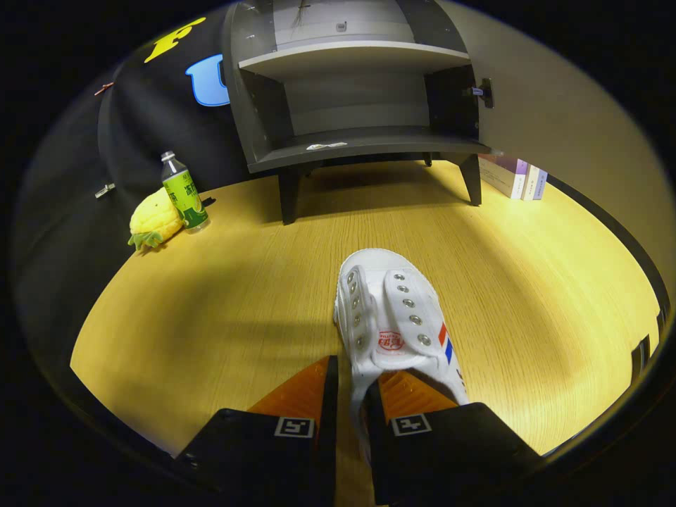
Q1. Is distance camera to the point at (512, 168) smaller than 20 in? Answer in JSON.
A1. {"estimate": true}

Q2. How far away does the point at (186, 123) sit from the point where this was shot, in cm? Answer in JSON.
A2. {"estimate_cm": 49.9}

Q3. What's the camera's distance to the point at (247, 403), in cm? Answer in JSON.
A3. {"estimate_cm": 14.7}

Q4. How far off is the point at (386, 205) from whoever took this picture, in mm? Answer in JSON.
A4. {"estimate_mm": 363}

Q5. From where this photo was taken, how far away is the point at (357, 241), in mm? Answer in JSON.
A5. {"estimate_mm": 299}

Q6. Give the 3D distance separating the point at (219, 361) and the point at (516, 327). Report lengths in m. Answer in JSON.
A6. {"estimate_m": 0.288}

